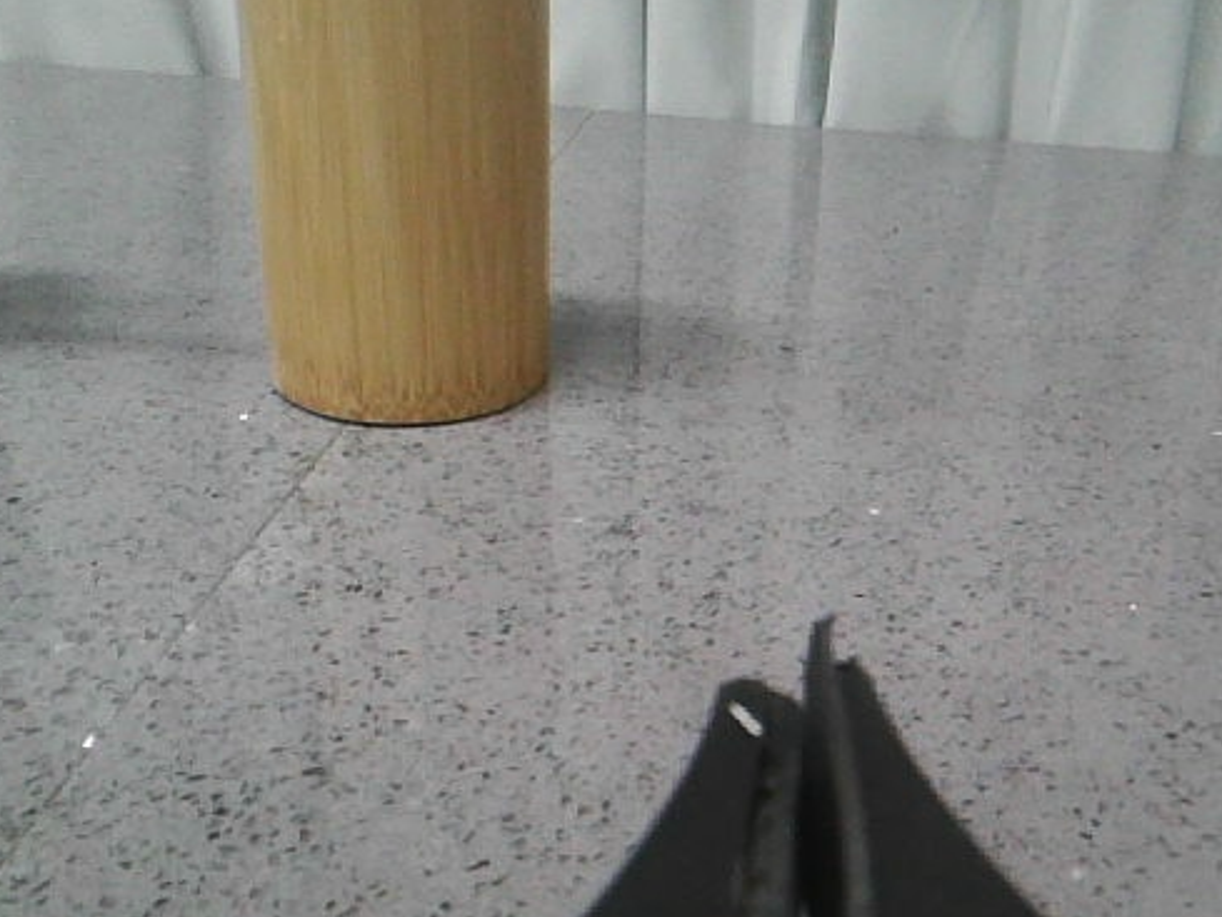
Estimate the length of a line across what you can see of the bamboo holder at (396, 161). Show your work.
True size: about 7.8 cm
Edges: (253, 162), (551, 162)
Apparent size = 551 - 253 = 298 px
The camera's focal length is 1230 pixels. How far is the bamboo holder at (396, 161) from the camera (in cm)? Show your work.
Distance from the camera = focal length * true size / apparent size = 1230 * 7.8 / 298 = 32.2 cm
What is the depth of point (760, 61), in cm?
73.7
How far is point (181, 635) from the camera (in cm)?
25.7
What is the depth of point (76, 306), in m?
0.413
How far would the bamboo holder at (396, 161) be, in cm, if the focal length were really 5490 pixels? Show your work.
Distance from the camera = focal length * true size / apparent size = 5490 * 7.8 / 298 = 143.7 cm
